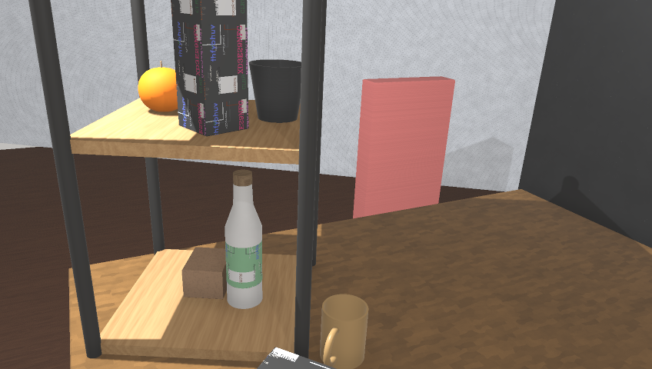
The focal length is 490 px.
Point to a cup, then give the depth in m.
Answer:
[276,89], 0.711 m

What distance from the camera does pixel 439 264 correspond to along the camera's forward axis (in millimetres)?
1024

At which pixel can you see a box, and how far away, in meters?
[205,274], 0.826 meters

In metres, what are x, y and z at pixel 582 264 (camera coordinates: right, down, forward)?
(0.547, 0.171, 1.048)

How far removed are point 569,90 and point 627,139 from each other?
199 mm

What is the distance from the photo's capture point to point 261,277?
0.82 metres

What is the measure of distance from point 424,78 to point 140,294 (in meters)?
1.76

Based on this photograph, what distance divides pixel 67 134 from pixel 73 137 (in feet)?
0.06

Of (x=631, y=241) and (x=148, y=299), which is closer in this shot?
(x=148, y=299)

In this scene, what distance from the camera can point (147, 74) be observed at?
73.6 centimetres

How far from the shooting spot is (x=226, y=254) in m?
0.80

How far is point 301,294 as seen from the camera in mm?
676

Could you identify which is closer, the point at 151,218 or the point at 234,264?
the point at 234,264

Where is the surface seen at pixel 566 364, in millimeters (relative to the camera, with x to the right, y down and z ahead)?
(370, 276, 756)

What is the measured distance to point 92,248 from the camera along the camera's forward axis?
2673 mm

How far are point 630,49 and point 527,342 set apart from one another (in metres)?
0.75

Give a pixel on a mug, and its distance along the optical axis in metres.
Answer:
(344,331), 0.698 metres

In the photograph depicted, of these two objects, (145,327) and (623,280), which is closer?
(145,327)

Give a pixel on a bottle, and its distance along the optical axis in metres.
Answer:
(244, 246), 0.779 metres

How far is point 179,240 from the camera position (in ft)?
9.21

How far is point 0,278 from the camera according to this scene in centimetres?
236.8
